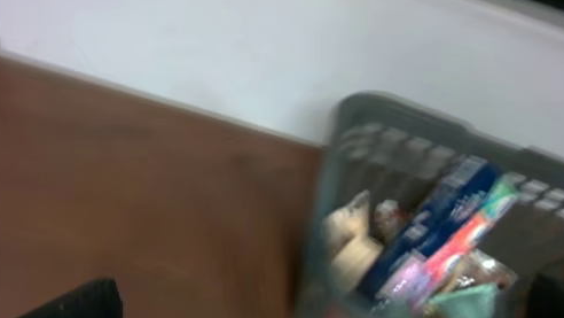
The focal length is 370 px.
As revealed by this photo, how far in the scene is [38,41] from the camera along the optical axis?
0.739m

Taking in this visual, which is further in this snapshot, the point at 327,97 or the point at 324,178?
the point at 327,97

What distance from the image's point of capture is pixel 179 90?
0.763 meters

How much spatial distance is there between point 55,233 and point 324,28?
0.528 metres

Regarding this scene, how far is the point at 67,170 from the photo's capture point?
2.112 ft

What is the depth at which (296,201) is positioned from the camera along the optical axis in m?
0.702

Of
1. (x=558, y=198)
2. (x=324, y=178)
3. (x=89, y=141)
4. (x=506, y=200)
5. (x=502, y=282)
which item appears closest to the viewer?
(x=324, y=178)

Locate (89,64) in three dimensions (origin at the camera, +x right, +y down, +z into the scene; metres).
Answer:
(-0.381, -0.187, 0.757)

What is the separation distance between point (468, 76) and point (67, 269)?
70.0cm

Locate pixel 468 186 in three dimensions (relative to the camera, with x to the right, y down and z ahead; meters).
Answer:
(0.242, 0.036, 0.472)

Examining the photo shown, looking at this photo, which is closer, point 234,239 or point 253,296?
point 253,296

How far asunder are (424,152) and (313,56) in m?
0.259

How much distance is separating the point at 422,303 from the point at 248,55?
494 millimetres

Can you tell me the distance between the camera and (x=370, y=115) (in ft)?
1.589

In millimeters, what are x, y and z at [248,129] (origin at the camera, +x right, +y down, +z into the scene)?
(-71, -63, 798)

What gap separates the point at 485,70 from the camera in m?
0.610

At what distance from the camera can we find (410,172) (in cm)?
56.1

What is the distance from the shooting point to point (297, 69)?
0.676m

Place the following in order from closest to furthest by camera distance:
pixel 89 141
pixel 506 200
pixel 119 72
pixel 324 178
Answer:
pixel 324 178 < pixel 506 200 < pixel 89 141 < pixel 119 72

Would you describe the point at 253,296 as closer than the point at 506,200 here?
No

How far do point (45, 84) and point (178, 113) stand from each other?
0.862 feet

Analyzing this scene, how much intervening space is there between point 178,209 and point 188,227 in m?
0.040

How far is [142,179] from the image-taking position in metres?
0.663
